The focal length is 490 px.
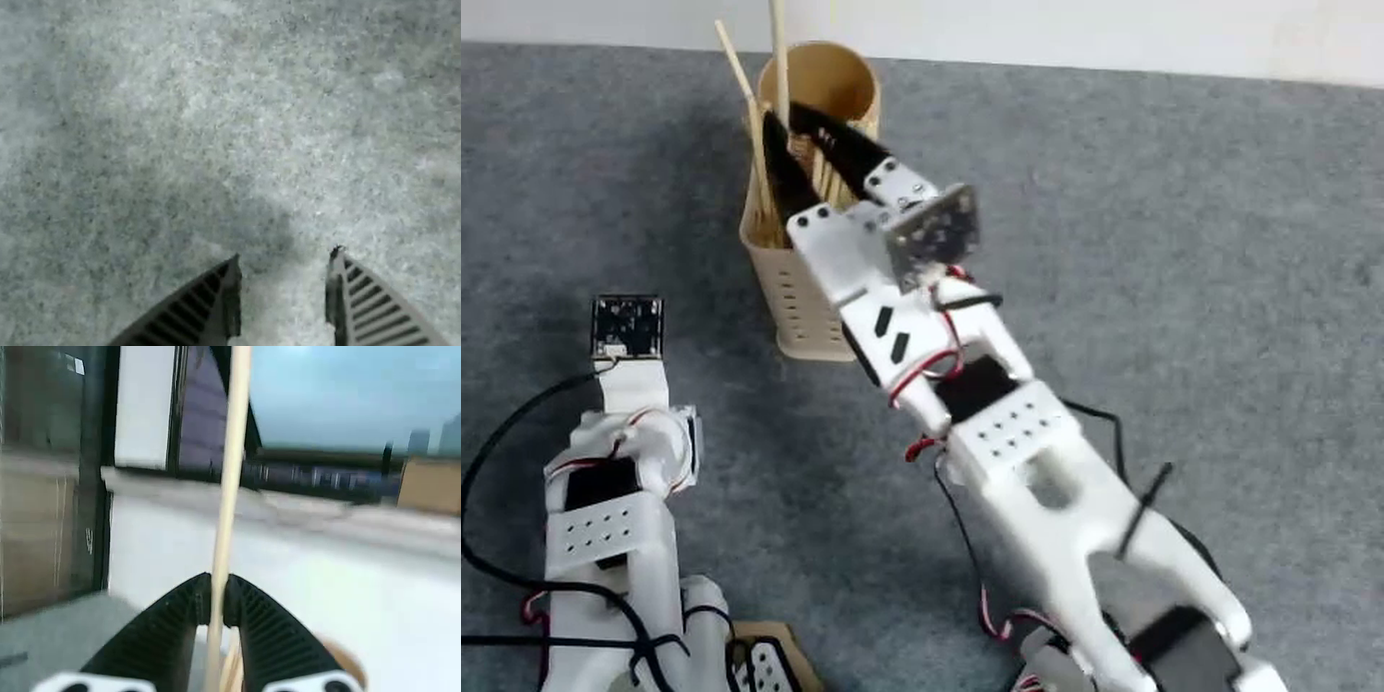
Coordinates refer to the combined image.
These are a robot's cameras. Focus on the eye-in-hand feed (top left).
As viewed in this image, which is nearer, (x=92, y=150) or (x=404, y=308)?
(x=404, y=308)

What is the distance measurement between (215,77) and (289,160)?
0.120 feet

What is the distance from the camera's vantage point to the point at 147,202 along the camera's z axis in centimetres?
15.9

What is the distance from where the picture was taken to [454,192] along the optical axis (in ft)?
0.459

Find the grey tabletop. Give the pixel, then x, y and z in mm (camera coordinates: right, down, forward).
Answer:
(137, 100), at (-30, -23, 166)

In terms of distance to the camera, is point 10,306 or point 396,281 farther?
point 10,306

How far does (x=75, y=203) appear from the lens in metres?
0.166

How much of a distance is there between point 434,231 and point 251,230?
0.177 ft

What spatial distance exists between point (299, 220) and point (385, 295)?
4.7 cm

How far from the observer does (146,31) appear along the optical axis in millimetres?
169

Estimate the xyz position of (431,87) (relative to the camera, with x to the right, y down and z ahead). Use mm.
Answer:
(60, -26, 146)

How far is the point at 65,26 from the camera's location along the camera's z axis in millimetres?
176

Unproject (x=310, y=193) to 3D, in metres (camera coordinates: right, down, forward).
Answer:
(0.024, 0.006, 0.147)

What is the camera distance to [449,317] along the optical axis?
13.5 cm

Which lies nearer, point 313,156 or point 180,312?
point 180,312

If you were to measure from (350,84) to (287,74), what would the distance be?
0.79 inches

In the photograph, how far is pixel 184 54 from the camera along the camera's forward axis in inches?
6.48

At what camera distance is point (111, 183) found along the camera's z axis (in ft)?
0.537
